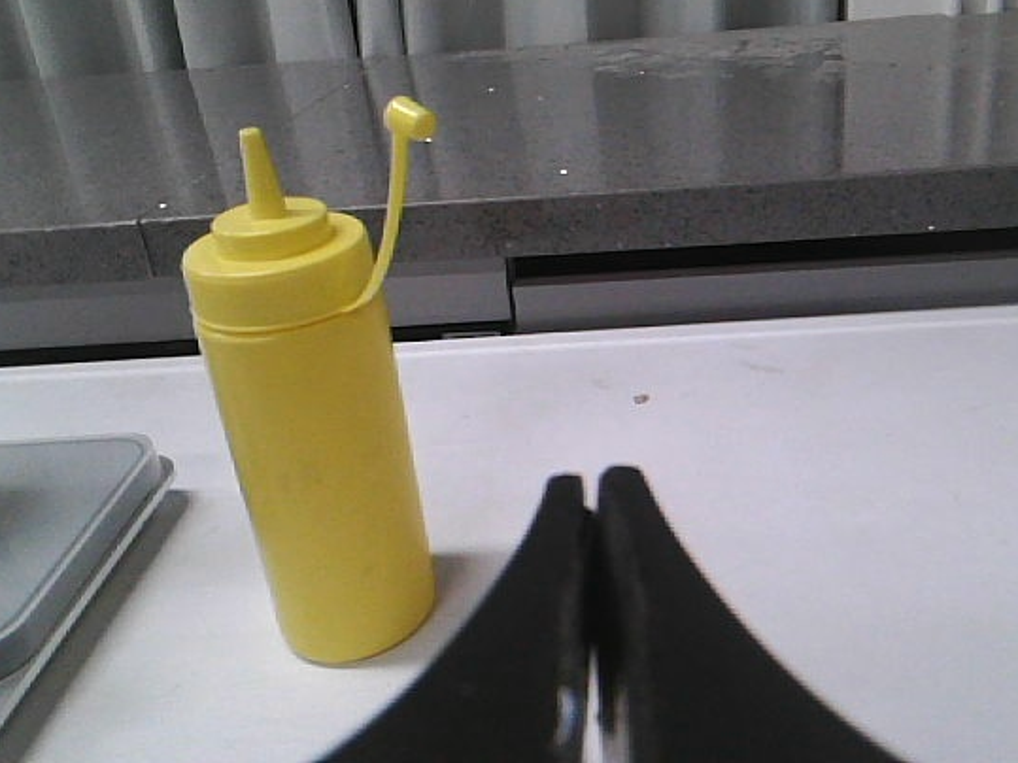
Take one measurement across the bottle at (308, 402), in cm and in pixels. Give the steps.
True size ≈ 17.6 cm
Edge pixels: (307, 658), (309, 199)
Size in pixels = sqrt((309 - 307)^2 + (658 - 199)^2) = 459 px
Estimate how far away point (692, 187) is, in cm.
56.7
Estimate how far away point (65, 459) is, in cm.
44.8
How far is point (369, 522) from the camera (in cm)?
33.9
